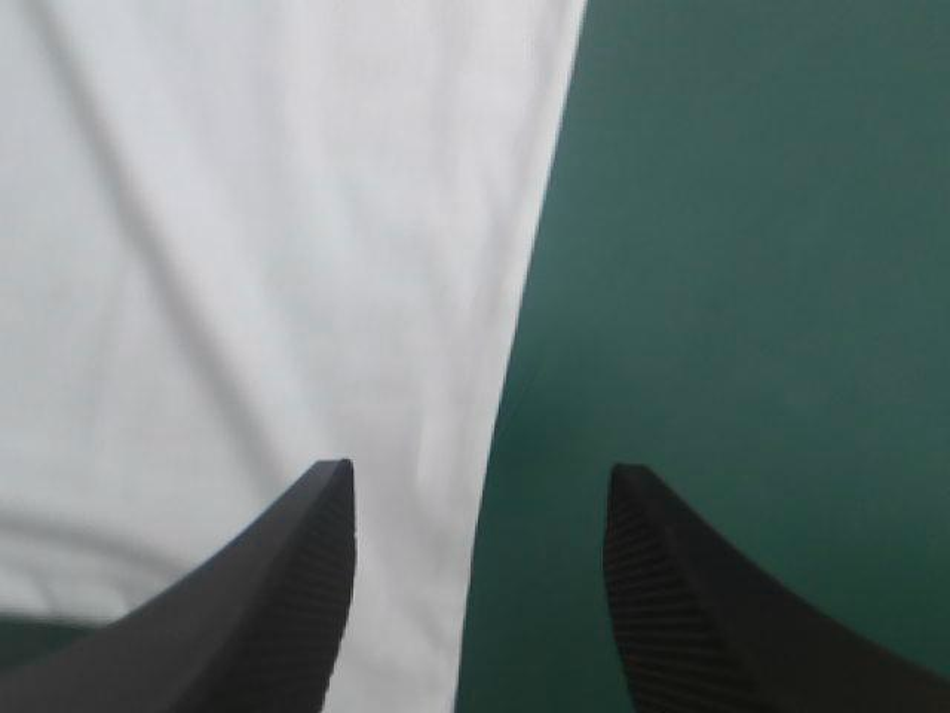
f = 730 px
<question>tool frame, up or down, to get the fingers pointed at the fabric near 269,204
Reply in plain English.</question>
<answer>In the gripper's frame, pointing straight at the fabric near 269,204 requires the gripper to move up.</answer>
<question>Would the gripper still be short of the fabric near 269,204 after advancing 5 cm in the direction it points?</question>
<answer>Yes</answer>
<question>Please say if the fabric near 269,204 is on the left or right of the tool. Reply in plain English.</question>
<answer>Compared with the jaws, the fabric near 269,204 is off to the left.</answer>
